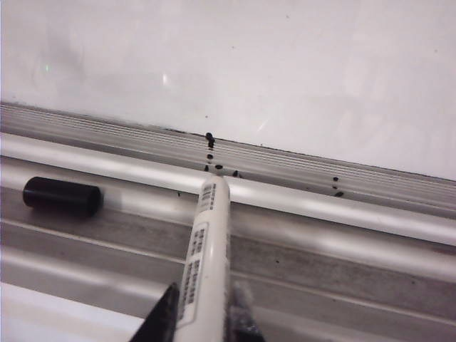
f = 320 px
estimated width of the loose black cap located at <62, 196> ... 0.6in
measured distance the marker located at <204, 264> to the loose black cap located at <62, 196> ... 3.5in
